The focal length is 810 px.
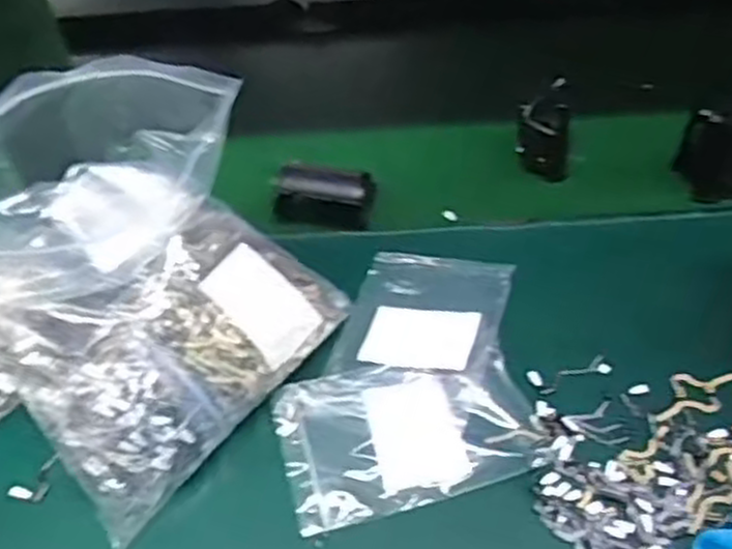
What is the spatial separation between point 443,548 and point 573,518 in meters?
0.07

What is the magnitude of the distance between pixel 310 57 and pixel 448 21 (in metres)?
0.14

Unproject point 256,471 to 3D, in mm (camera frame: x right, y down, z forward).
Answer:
(-63, 114, 464)

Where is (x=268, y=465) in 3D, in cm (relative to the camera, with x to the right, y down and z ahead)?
(-5.6, 11.0, 46.5)

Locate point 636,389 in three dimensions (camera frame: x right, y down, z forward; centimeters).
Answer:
(16.5, 7.0, 48.6)

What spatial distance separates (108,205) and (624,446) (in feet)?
1.06

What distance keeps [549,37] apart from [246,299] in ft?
1.43

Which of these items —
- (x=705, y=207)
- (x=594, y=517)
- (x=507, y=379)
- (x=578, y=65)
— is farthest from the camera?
(x=578, y=65)

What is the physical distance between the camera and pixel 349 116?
822 millimetres

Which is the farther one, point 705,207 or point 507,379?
point 705,207

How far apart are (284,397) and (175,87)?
0.617 feet

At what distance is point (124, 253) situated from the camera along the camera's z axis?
460mm

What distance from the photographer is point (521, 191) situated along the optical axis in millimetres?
631

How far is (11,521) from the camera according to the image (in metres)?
0.46

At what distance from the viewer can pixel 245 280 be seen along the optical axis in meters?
0.49

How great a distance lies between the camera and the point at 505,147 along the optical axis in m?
0.64

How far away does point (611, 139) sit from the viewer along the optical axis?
2.165 feet

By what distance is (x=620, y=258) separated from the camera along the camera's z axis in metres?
0.56

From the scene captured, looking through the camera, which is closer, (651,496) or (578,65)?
(651,496)

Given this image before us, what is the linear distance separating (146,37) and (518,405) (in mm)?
542

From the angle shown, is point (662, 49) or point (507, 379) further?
point (662, 49)

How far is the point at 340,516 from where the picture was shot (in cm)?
44.3

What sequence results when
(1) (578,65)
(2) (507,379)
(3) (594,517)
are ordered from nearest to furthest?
(3) (594,517) → (2) (507,379) → (1) (578,65)
